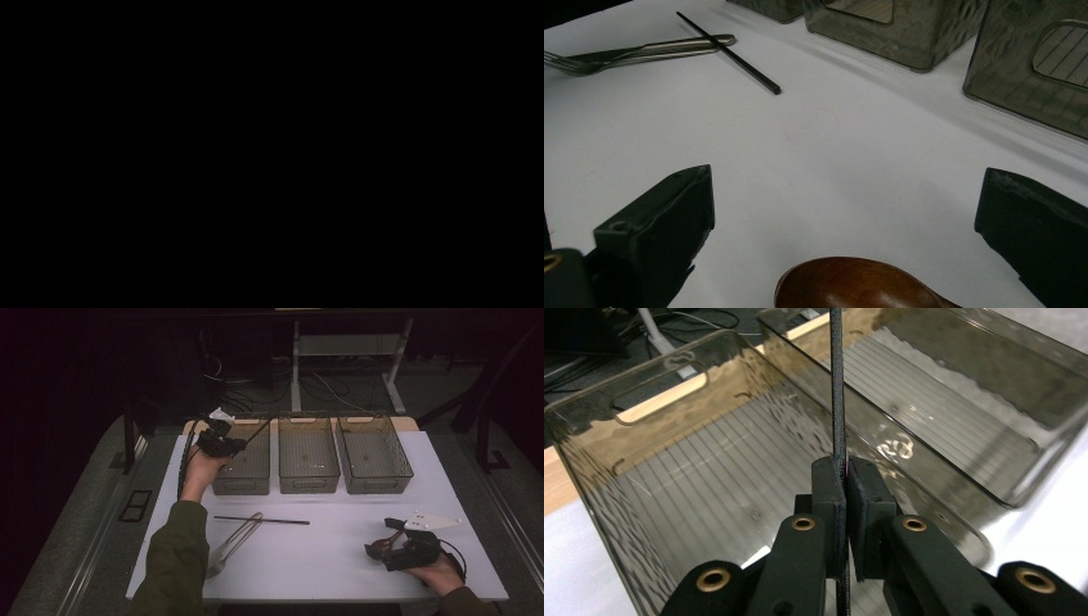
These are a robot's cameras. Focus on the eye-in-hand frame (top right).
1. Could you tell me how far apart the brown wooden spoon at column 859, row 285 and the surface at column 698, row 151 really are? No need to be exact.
approx. 0.14 m
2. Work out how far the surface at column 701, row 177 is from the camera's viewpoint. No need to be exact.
approx. 0.08 m
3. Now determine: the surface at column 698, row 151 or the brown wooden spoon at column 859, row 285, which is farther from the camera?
the surface at column 698, row 151
